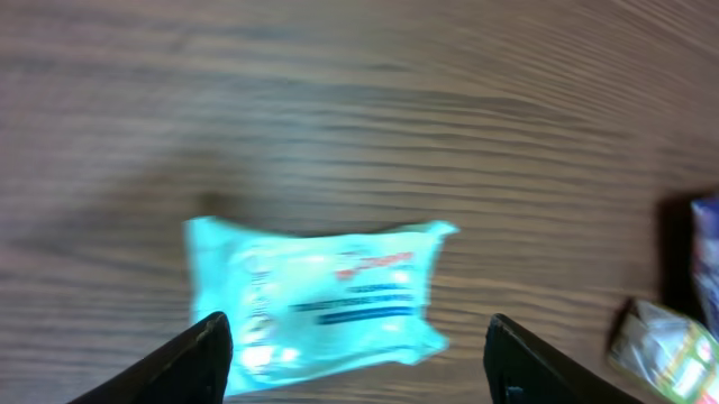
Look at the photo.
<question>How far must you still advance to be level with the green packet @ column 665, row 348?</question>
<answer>approx. 12.1 cm</answer>
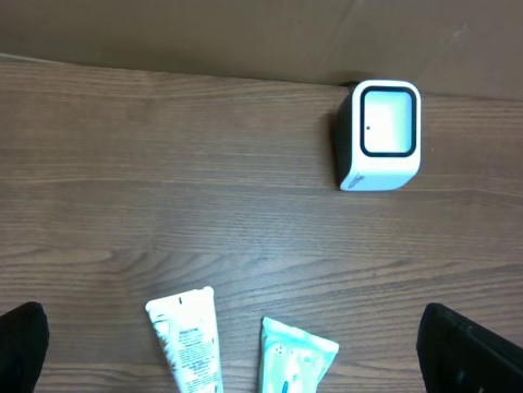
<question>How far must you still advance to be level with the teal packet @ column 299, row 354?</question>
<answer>approx. 20.2 cm</answer>
